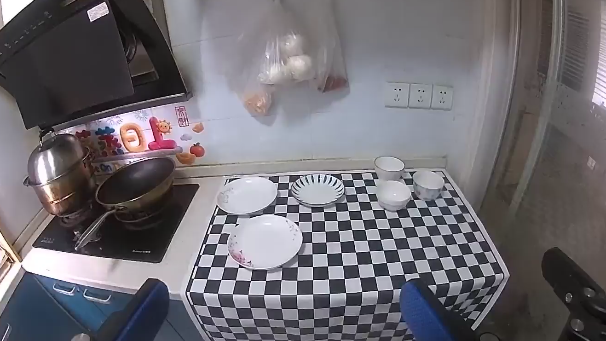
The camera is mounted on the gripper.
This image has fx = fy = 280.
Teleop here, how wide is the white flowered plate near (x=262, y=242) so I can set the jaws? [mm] 224 mm
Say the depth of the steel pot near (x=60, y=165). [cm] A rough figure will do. 85 cm
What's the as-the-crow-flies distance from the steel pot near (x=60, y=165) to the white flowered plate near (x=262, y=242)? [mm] 852 mm
